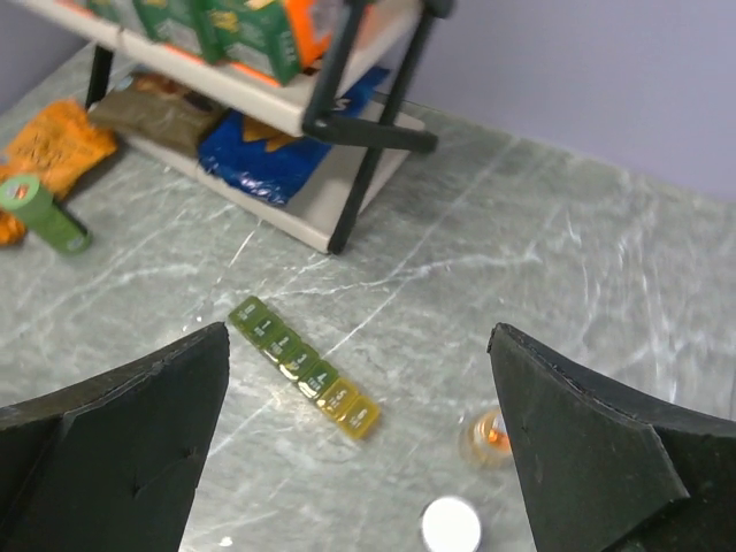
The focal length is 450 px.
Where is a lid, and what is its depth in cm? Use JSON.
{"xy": [451, 522], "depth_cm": 36.1}
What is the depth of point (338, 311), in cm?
54.8
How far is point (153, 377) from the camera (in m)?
0.097
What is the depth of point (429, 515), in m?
0.375
